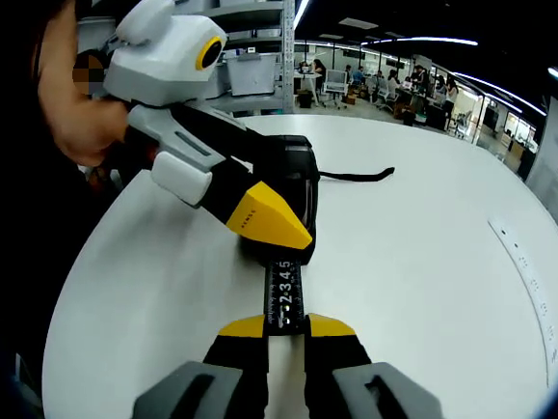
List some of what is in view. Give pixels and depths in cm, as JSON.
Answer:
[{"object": "blade", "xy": [286, 292], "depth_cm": 12.1}]

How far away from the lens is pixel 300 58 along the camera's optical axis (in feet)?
13.249

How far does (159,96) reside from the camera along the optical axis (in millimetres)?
100

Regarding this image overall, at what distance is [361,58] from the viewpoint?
14.243 feet

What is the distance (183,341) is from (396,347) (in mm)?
145

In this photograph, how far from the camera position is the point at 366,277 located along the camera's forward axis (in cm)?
14.4

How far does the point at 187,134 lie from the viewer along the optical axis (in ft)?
0.374

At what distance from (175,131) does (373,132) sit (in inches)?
17.30

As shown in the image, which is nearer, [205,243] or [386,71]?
[205,243]

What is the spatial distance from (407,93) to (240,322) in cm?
502.1

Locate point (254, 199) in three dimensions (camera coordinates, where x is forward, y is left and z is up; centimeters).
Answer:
(10.7, 1.3, 0.5)

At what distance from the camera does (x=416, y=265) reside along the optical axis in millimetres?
146

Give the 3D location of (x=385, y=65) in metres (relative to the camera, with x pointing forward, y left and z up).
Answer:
(4.226, -2.984, 4.247)

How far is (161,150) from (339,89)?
407.9 centimetres

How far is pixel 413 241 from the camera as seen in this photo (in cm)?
16.7

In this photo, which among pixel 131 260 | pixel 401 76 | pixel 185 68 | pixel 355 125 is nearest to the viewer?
pixel 185 68

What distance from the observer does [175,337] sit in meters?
0.109

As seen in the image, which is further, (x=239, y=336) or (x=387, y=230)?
(x=387, y=230)
